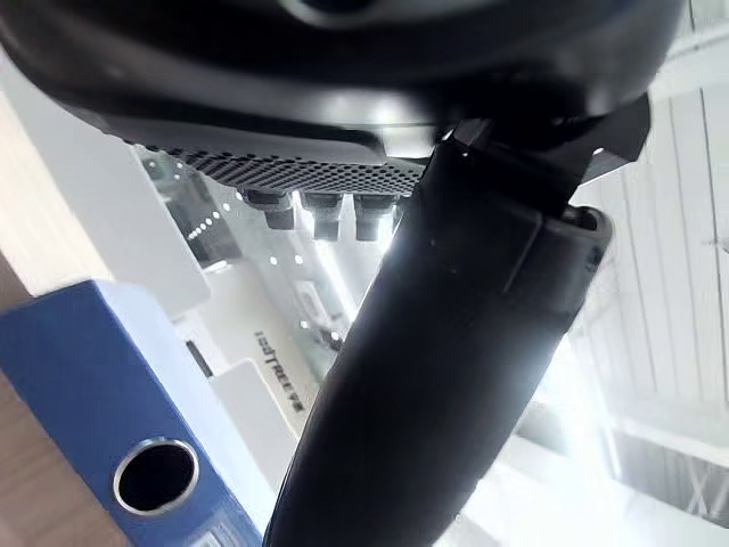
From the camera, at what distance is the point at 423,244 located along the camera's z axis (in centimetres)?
4.9

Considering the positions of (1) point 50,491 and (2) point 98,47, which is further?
(1) point 50,491

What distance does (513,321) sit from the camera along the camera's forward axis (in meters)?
0.050

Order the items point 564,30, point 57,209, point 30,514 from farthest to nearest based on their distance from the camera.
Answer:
point 57,209 → point 30,514 → point 564,30

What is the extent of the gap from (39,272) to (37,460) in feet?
0.336

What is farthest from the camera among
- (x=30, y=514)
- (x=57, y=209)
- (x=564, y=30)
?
(x=57, y=209)

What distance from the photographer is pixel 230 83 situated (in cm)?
4.2

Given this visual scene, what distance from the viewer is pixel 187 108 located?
4.5 centimetres

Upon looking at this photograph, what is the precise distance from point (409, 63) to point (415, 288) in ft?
0.093

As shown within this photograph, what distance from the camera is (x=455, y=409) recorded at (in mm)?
52

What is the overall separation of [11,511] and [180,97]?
22.1 cm

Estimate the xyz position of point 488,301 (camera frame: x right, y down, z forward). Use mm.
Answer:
(16, 1, 49)

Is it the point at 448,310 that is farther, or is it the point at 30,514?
the point at 30,514

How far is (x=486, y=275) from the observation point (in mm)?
48

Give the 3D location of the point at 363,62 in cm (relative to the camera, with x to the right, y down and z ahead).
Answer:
(-0.2, -2.6, 3.9)

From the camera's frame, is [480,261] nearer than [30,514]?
Yes

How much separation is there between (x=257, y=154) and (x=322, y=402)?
0.045 meters

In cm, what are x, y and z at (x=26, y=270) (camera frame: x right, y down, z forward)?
(-18.6, -1.1, 18.0)

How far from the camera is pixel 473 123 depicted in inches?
1.96

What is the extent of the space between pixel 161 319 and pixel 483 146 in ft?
1.019

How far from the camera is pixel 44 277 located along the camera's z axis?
204 millimetres

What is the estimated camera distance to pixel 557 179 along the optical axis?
5.0 cm

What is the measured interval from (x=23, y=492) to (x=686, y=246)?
252.5 cm
